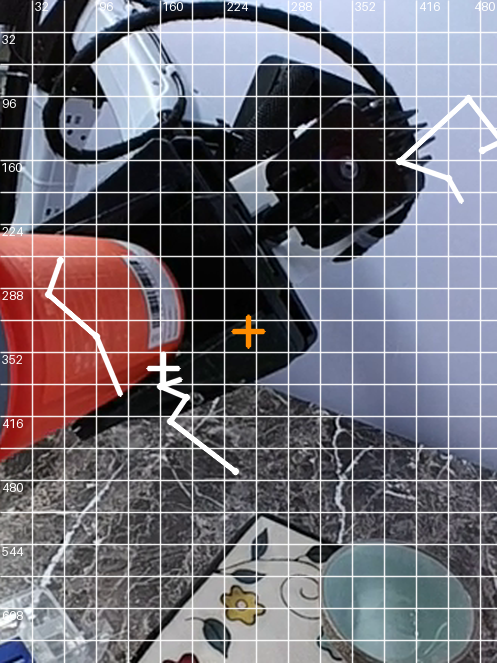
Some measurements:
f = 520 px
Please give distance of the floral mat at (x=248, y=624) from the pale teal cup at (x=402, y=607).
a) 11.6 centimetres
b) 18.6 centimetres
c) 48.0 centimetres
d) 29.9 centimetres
a) 11.6 centimetres

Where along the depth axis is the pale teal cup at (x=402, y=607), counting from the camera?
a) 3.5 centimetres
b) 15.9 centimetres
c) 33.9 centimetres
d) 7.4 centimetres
c) 33.9 centimetres

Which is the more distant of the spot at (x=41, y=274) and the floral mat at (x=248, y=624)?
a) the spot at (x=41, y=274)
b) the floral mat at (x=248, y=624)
b) the floral mat at (x=248, y=624)

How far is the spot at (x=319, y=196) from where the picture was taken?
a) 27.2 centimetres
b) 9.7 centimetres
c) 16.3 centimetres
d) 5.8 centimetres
c) 16.3 centimetres

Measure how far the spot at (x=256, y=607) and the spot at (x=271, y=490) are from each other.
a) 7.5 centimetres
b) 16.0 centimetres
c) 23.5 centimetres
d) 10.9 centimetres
b) 16.0 centimetres

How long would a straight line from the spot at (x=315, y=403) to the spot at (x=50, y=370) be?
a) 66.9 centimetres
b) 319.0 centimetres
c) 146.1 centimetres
a) 66.9 centimetres

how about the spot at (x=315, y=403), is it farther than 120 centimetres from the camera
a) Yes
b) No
b) No

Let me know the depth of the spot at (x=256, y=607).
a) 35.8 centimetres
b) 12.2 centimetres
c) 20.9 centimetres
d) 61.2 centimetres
a) 35.8 centimetres

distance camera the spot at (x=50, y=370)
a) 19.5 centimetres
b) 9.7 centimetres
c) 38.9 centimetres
b) 9.7 centimetres

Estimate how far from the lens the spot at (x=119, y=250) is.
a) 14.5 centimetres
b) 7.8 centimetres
a) 14.5 centimetres

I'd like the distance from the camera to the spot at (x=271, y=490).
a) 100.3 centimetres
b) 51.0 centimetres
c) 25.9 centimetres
b) 51.0 centimetres

